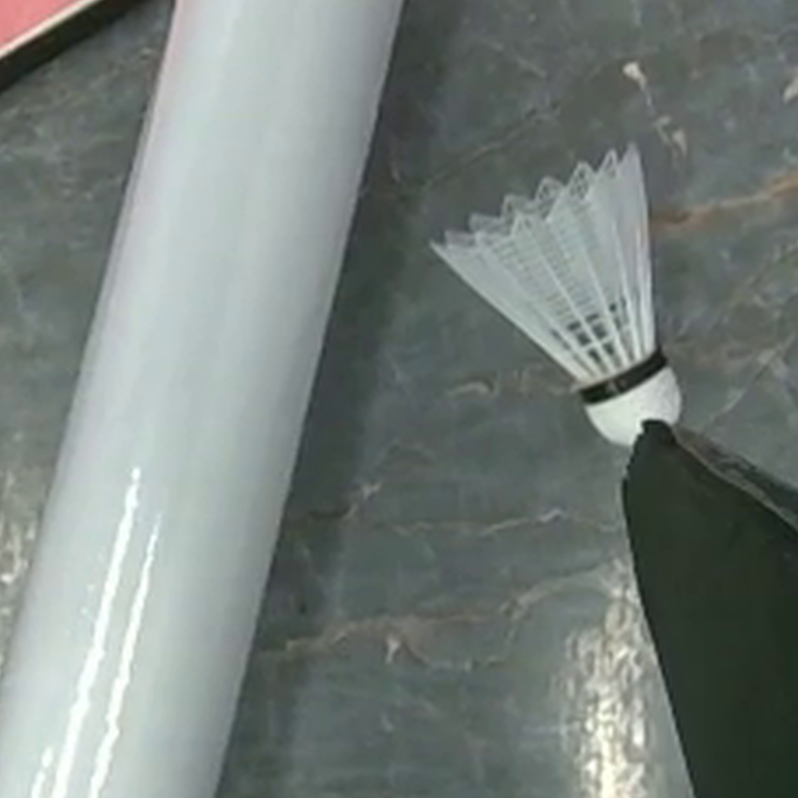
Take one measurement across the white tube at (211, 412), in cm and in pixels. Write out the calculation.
Actual size ≈ 6.1 cm
Edge pixels: (79, 382), (297, 433)
Apparent size = sqrt((297 - 79)^2 + (433 - 382)^2) = 224 px
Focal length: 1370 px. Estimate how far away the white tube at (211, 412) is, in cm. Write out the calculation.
Distance = focal length * actual size / apparent size = 1370 * 6.1 / 224 = 37.3 cm
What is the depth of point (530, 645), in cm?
39.6
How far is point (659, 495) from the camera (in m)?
0.14
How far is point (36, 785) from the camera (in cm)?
35.5
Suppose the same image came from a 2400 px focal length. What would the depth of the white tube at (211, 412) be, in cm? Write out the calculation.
Distance = focal length * actual size / apparent size = 2400 * 6.1 / 224 = 65.4 cm
